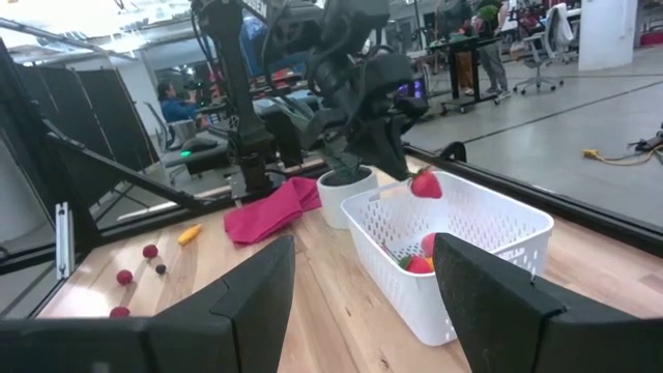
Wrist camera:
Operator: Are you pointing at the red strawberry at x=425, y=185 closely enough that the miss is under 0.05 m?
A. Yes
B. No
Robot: B. No
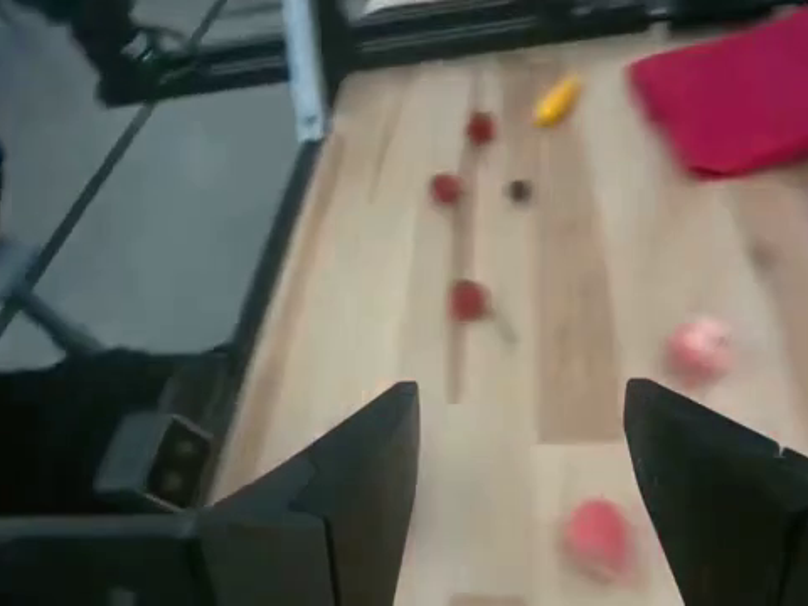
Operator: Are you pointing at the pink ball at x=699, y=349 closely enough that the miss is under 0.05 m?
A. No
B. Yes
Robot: A. No
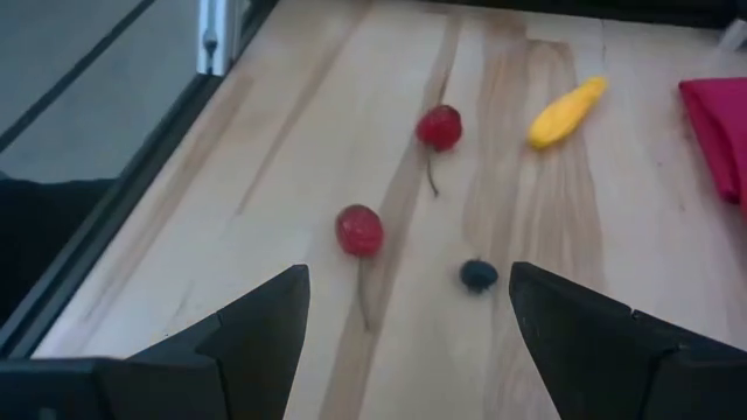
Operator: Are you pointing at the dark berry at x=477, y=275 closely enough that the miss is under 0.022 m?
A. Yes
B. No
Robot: B. No
